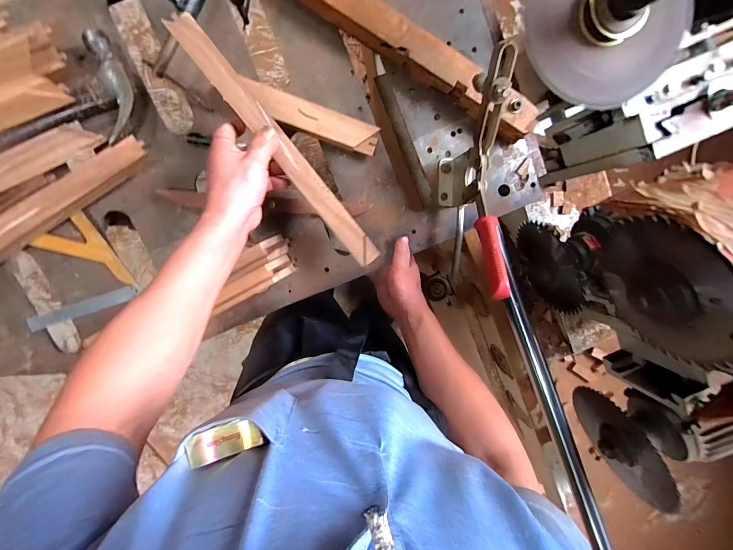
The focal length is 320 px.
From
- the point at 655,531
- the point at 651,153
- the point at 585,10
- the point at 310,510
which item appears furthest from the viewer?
the point at 655,531

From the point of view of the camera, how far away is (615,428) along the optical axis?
645mm

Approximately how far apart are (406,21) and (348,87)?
107 millimetres

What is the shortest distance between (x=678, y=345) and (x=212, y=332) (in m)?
0.627

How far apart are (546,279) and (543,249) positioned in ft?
0.213

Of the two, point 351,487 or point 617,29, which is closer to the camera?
point 351,487

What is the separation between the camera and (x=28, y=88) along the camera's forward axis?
39.1 cm

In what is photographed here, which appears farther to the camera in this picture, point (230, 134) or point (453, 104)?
point (453, 104)

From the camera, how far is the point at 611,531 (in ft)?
5.516

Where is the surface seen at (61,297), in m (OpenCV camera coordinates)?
(-0.446, 0.033, 0.473)

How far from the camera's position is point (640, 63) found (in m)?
0.469

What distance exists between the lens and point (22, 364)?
18.98 inches

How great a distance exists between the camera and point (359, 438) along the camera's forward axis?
0.262 metres

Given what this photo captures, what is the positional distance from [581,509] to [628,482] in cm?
11.3

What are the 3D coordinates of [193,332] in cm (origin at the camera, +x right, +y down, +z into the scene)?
(-17.8, 5.9, 33.2)

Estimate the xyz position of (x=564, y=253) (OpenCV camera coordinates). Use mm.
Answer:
(336, -37, 548)

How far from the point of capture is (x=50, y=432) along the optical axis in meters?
0.260

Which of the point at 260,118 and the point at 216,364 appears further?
the point at 216,364

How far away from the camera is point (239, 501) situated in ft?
0.650

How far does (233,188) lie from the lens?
332mm

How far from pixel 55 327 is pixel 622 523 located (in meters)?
2.428

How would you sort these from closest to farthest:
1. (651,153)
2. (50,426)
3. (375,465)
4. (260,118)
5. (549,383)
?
(375,465)
(50,426)
(260,118)
(651,153)
(549,383)

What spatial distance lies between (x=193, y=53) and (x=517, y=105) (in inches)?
15.88
